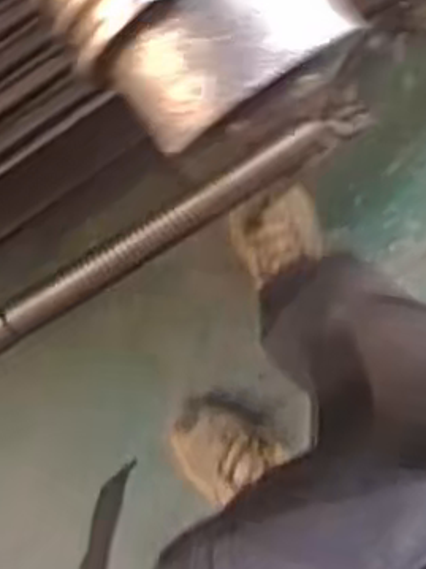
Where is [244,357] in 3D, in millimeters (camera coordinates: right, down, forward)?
(41, 94, 1465)

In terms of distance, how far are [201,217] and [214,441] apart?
1076 millimetres

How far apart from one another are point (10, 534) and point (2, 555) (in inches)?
1.19

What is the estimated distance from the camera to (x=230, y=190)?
1.286 feet

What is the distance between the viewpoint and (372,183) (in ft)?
4.98

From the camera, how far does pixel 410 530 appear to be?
0.41m

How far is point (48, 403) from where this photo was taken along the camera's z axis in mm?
1539

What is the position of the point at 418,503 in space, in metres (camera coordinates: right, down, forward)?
(0.077, 0.081, 0.427)

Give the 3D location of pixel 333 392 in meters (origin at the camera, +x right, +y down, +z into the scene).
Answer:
(0.067, 0.059, 0.624)

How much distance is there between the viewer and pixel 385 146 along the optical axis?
4.924 ft

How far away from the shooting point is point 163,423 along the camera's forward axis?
1510 millimetres

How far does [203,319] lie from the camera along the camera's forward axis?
1.47m

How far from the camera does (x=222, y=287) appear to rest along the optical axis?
146.3 cm

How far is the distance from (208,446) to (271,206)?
12.59 inches

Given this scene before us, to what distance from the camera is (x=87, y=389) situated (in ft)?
5.02

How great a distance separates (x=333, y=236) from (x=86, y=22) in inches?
46.50

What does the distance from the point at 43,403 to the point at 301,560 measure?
1.16 m

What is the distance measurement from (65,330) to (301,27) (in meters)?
1.24
